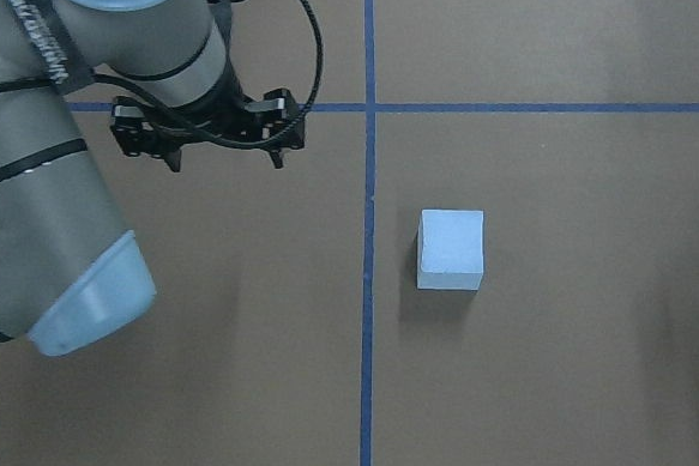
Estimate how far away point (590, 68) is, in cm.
92.1
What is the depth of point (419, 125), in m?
0.892
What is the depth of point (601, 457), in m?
0.774
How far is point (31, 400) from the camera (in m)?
0.787
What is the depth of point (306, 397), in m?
0.790
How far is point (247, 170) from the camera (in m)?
0.868
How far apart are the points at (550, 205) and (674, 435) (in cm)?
25.1
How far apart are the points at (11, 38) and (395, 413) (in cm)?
48.5
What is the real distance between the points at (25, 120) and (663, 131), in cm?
65.6
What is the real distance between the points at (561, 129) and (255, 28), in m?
0.353
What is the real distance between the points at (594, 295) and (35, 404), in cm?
54.4
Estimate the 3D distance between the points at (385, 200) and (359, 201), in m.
0.027
